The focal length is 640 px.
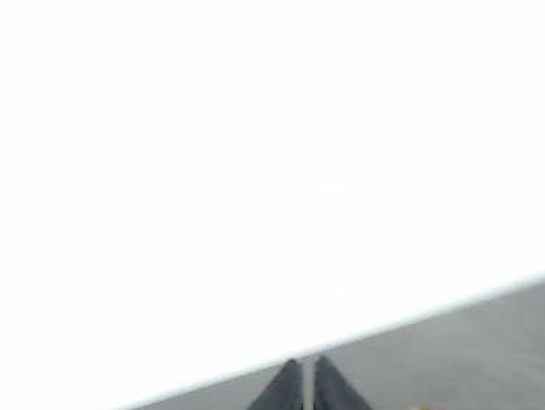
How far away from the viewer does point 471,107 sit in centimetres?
77.6

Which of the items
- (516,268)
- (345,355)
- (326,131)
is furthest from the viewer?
(516,268)

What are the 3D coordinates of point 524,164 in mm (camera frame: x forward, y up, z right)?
(815, 53, 327)

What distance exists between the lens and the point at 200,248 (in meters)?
0.728

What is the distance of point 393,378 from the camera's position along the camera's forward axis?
0.712 m

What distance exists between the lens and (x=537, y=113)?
0.804 m

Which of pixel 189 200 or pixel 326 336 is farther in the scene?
pixel 326 336

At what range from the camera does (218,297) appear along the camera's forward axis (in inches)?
29.45

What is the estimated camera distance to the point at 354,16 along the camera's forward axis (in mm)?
714

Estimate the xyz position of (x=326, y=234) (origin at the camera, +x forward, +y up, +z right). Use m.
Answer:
(0.763, -0.036, 0.064)

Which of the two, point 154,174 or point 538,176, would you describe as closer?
point 154,174

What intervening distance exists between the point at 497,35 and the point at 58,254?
0.564 meters

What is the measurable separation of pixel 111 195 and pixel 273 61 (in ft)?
0.741

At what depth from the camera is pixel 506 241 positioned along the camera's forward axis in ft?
2.744

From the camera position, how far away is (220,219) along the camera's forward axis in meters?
0.725

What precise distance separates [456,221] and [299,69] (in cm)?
28.5

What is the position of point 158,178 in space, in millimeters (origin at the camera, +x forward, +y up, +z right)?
(699, 29, -123)

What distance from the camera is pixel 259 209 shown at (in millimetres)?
734

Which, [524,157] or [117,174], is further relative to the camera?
[524,157]

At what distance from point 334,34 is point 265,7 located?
0.270ft

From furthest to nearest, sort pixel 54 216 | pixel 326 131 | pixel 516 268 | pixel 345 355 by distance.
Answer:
pixel 516 268
pixel 345 355
pixel 326 131
pixel 54 216

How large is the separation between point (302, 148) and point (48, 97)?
0.885 feet

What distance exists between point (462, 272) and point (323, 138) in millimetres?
271
